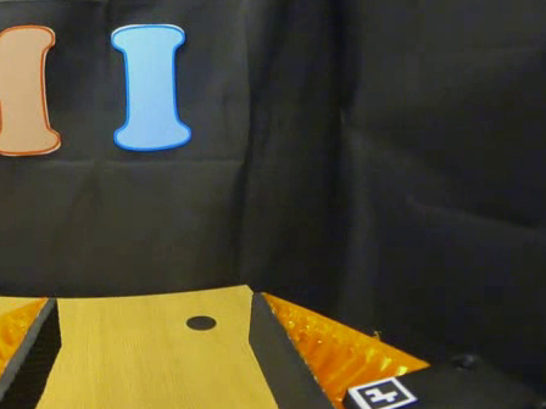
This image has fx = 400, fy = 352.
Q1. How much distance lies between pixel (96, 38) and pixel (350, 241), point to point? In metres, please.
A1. Just about 0.806 metres.

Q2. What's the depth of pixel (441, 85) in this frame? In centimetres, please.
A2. The depth is 74.5 centimetres.

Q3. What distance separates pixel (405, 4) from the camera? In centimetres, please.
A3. Estimated at 77.2 centimetres.

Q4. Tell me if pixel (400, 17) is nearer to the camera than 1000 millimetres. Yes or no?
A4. Yes

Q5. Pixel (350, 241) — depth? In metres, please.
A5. Its depth is about 0.998 metres.

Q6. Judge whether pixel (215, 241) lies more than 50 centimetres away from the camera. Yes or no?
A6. Yes

